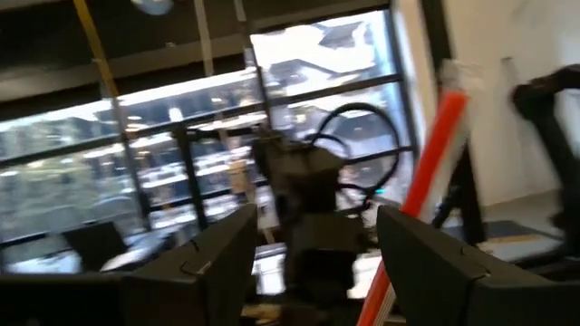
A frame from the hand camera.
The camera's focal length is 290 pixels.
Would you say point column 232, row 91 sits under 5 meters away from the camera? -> yes
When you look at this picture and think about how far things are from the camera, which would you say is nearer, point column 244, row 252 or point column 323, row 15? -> point column 244, row 252
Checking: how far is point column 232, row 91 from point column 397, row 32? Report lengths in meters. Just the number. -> 1.83
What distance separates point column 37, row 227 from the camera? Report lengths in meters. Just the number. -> 2.94
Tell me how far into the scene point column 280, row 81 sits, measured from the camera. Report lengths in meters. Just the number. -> 3.16
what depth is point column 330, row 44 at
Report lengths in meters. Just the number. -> 3.16
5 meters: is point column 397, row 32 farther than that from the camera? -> no
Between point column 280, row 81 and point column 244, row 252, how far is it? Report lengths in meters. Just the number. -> 3.22
